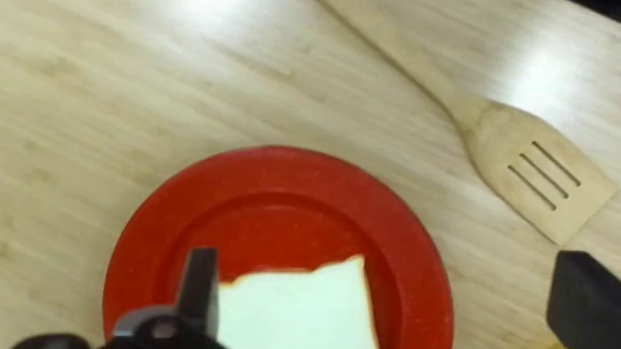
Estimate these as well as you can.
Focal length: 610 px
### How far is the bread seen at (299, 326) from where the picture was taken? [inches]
around 17.3 in

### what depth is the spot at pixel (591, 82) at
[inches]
around 17.7 in

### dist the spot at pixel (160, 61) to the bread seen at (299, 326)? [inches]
around 8.8 in

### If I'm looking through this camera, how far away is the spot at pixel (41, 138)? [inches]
around 18.5 in

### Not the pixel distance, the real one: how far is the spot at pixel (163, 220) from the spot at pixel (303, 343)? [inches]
around 5.4 in

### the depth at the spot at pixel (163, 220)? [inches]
around 17.7 in

